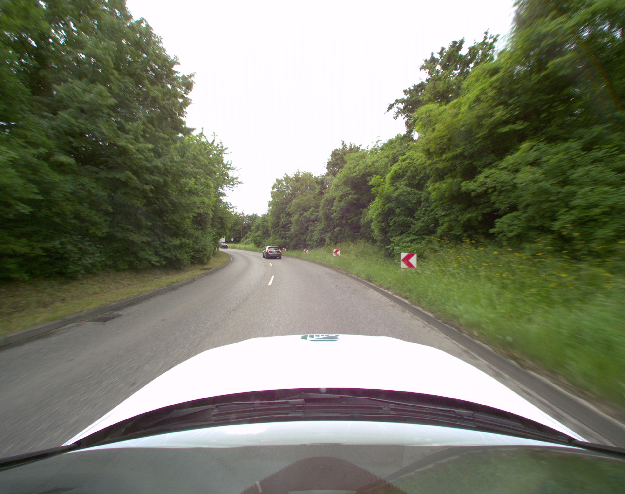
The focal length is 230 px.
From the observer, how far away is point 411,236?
12.0m

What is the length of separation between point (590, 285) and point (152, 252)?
13.6 metres

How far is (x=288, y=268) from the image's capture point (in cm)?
1594

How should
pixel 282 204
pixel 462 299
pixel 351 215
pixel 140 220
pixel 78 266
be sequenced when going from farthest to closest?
pixel 282 204 → pixel 351 215 → pixel 140 220 → pixel 78 266 → pixel 462 299

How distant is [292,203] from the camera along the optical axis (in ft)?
137

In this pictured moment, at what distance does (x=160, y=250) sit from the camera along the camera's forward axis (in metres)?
10.9

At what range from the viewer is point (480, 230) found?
8.76 meters

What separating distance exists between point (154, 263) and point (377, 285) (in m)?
9.50

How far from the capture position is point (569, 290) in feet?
13.1

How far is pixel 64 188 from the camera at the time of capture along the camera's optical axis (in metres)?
5.71

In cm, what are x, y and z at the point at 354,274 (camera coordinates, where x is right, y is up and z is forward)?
(178, -136, 1117)

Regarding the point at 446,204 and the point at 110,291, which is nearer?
the point at 110,291

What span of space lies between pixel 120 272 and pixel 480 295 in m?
12.1

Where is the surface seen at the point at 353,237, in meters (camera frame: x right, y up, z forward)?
(3.63, 0.75, 23.16)

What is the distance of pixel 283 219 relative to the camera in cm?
4118

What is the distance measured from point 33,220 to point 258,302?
761 centimetres

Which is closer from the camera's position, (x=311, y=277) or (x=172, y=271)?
(x=311, y=277)

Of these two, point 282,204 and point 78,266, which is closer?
point 78,266

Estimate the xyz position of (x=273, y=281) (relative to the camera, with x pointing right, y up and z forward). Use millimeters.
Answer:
(-1911, -1557, 10177)

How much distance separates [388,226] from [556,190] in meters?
8.62

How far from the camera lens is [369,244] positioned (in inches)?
769

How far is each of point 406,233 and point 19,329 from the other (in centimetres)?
1290

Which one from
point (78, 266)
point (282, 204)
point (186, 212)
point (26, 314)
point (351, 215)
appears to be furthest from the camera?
point (282, 204)
